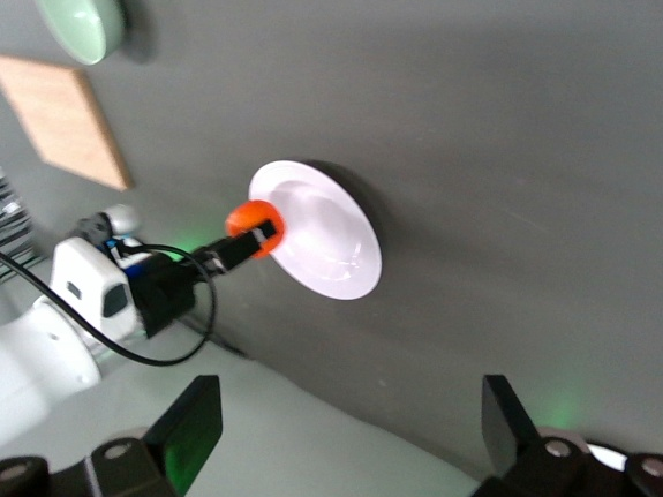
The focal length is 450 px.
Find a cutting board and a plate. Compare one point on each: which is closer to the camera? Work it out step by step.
Cutting board: at (52, 100), depth ≈ 84.9 cm
Plate: at (329, 250), depth ≈ 63.5 cm
Depths: 63.5 < 84.9
Answer: plate
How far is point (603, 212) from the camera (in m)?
0.403
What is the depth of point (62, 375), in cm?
41.0
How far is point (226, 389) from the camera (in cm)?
96.9
